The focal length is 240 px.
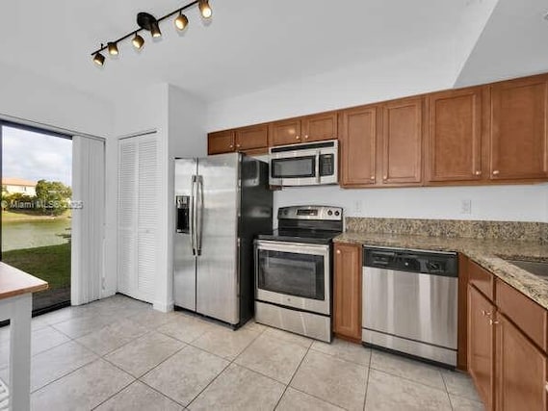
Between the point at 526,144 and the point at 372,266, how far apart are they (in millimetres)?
1532

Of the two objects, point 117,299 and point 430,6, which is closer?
point 430,6

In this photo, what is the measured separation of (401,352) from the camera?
205 cm

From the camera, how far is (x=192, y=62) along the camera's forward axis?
243cm

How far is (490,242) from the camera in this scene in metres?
2.14

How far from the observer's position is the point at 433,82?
229 centimetres

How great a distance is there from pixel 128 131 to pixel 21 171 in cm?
123

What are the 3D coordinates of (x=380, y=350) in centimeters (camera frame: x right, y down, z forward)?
(93, 128, 215)

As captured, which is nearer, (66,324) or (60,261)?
(66,324)

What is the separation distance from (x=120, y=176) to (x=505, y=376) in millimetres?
4068

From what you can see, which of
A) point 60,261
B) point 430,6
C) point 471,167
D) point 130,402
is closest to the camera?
point 130,402

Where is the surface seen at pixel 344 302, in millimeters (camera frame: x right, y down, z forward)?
(641, 905, 2251)

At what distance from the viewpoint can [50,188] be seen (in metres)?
2.80

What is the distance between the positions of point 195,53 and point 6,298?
2.34 meters

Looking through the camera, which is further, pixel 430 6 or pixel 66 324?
pixel 66 324

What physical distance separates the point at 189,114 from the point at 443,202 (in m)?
3.12

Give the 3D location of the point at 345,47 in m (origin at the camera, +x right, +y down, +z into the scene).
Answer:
(0.66, -1.49, 2.29)

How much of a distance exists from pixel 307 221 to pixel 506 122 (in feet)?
6.38

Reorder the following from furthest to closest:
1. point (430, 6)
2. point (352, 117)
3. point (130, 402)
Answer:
point (352, 117)
point (430, 6)
point (130, 402)

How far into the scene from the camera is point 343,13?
1.86 m

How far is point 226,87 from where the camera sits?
2972 mm

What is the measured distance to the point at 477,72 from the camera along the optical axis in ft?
6.48

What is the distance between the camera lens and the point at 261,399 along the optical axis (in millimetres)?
1591
